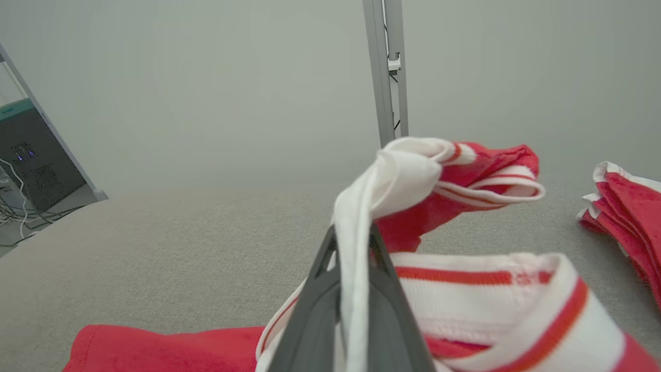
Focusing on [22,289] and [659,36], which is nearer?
[22,289]

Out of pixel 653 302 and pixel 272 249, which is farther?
pixel 272 249

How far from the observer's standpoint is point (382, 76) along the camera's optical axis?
64.6cm

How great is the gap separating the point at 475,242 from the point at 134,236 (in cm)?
45.4

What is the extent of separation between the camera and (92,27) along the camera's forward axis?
740mm

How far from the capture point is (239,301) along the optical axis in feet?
0.951

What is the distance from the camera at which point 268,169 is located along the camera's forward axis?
834 millimetres

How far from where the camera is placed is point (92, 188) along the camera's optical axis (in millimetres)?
1050

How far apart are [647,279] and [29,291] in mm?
657

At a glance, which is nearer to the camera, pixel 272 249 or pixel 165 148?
pixel 272 249

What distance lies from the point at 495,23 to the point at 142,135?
0.902 metres

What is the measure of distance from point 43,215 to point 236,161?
4.044 feet

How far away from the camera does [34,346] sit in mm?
298

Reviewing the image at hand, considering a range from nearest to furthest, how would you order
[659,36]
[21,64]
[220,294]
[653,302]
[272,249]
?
1. [653,302]
2. [220,294]
3. [272,249]
4. [659,36]
5. [21,64]

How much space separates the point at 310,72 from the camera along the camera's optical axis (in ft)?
2.214

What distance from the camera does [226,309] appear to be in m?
0.285

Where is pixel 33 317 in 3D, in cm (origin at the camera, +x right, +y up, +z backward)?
(-33.2, -14.7, -33.6)

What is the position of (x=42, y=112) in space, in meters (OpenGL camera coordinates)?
(-0.843, 0.216, -0.920)

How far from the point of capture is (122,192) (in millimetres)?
1018

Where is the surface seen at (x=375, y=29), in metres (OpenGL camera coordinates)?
(0.088, 0.305, -0.606)

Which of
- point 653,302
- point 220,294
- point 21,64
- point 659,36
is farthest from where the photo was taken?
point 21,64

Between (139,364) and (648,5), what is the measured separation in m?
0.851

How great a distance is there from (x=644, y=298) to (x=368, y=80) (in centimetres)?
56.6
